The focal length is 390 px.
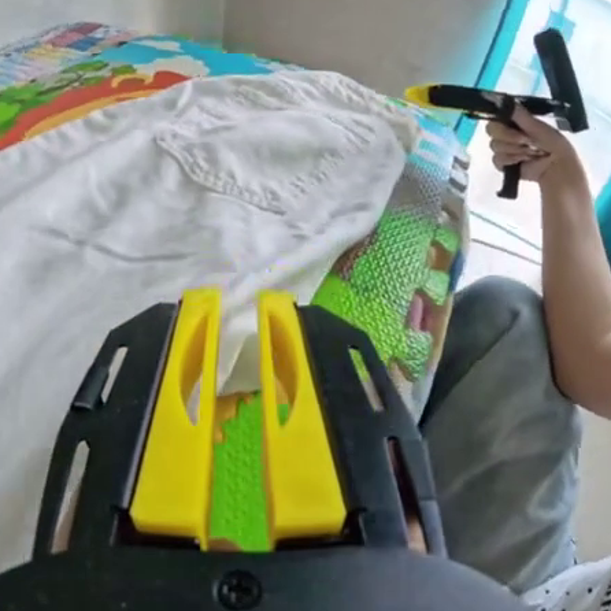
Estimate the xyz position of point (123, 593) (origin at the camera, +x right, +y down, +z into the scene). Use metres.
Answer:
(-0.024, 0.042, 0.043)

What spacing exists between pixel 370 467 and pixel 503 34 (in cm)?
149.2

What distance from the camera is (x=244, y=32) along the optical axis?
4.074 feet

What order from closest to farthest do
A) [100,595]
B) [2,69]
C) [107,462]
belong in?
[100,595], [107,462], [2,69]

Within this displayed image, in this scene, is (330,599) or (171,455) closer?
(330,599)

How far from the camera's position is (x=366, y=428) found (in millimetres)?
79

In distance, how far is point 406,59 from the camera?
3.911 ft

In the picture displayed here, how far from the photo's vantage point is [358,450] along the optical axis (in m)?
0.075

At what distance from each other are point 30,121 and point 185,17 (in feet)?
2.775

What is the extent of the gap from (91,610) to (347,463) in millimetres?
52

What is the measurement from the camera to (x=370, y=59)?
4.062 feet

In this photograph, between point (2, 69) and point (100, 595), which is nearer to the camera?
point (100, 595)

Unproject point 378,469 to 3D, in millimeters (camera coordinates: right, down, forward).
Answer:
(15, 32, 72)

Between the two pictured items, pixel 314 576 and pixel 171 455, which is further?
pixel 171 455

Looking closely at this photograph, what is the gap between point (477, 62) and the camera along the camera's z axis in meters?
1.109

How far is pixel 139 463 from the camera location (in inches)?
2.63

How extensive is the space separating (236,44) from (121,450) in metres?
1.556

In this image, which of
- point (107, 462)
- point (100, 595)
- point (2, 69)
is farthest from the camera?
point (2, 69)

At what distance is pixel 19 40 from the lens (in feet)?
1.883

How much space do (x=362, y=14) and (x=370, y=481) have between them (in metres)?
1.524

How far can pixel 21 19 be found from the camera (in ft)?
1.815

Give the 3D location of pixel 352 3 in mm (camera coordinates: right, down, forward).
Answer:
(207, -1067, 1131)

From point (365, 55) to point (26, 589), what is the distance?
1.550m
